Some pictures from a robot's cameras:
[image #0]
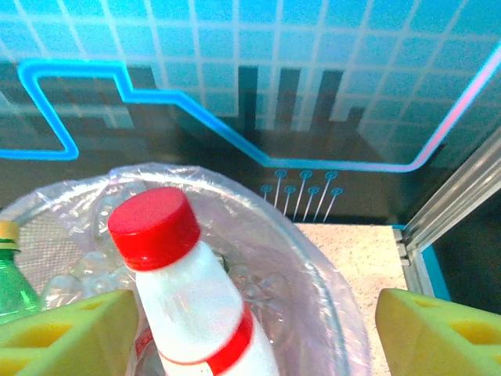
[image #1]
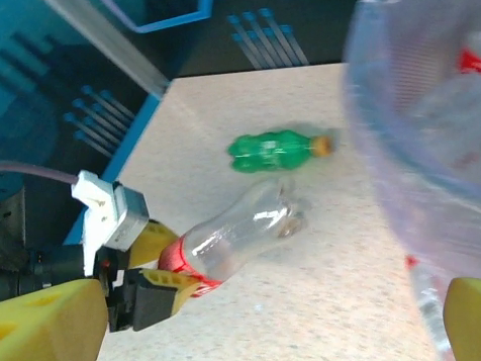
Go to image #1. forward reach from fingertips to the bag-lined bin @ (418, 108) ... 18.9 centimetres
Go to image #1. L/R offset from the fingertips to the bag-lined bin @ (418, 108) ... right by 10.1 centimetres
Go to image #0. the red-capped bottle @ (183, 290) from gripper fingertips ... 2.9 centimetres
